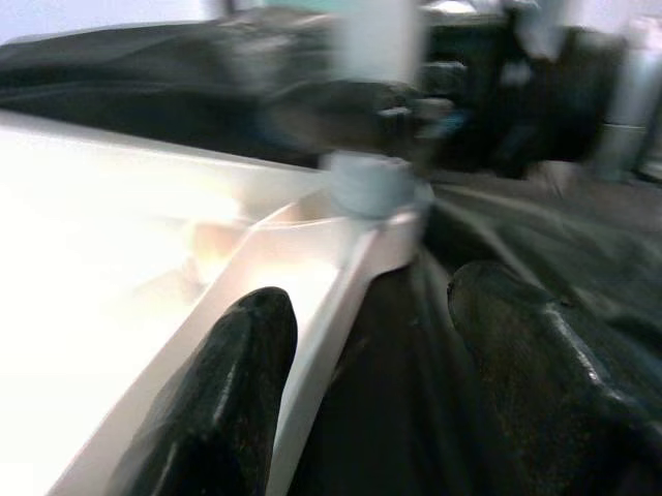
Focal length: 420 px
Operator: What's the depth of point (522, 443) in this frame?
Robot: 72 mm
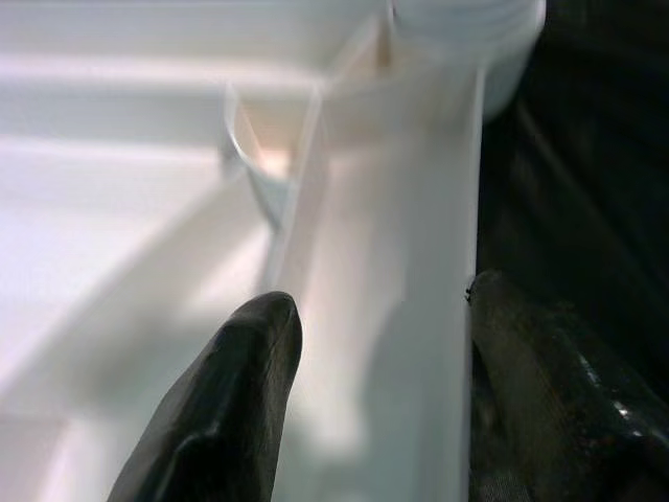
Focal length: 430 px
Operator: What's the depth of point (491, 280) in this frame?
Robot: 84 mm
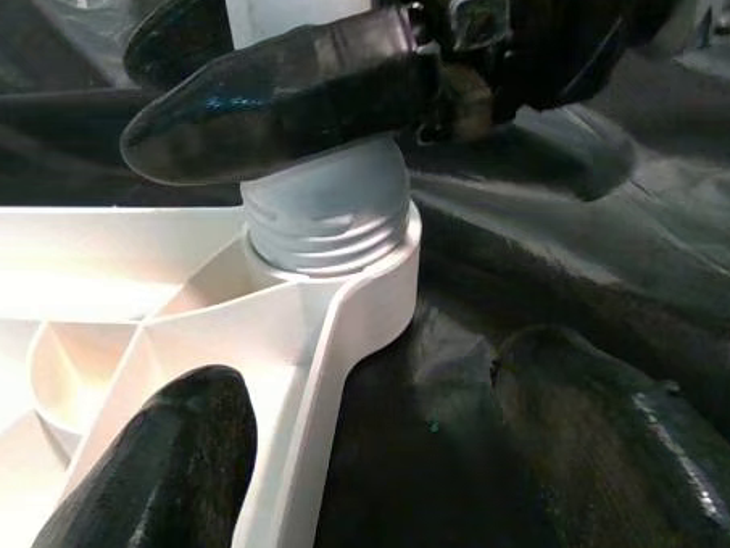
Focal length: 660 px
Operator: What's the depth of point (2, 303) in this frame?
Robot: 223 mm
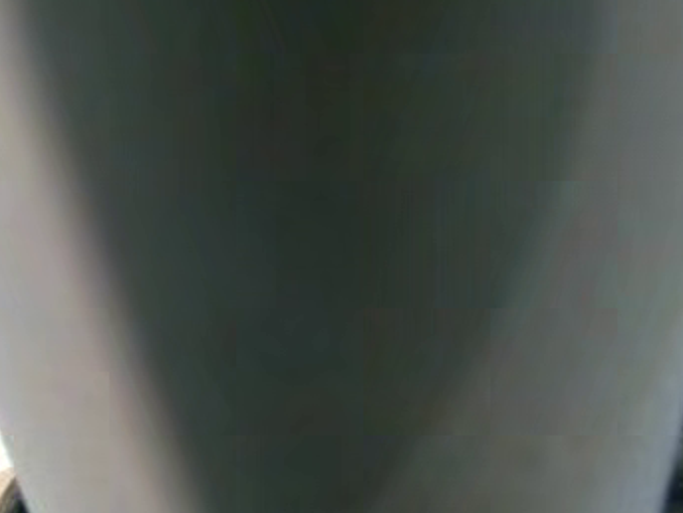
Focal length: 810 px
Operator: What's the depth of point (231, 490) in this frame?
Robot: 61 mm
